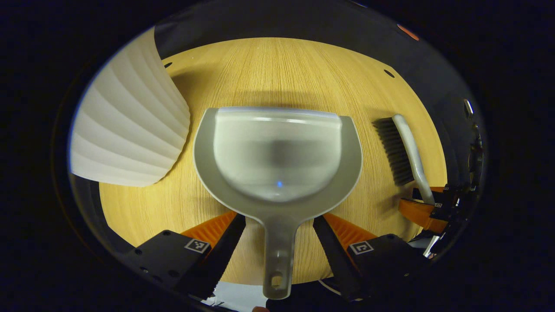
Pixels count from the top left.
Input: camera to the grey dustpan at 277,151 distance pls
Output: About 13.7 centimetres
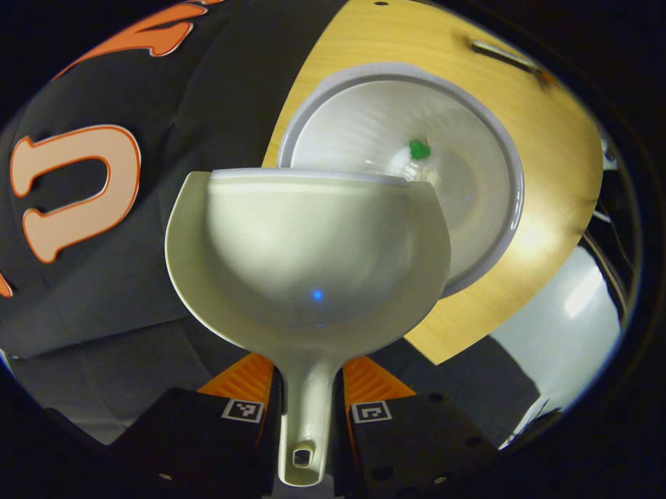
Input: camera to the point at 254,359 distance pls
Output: About 10.3 centimetres
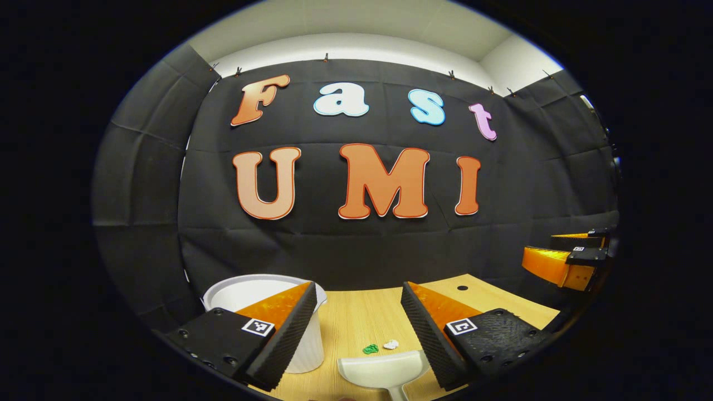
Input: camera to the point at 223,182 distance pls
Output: About 49.1 centimetres
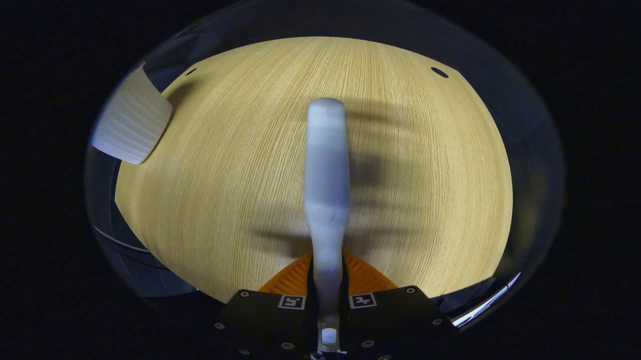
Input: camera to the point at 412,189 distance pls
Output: About 15.6 centimetres
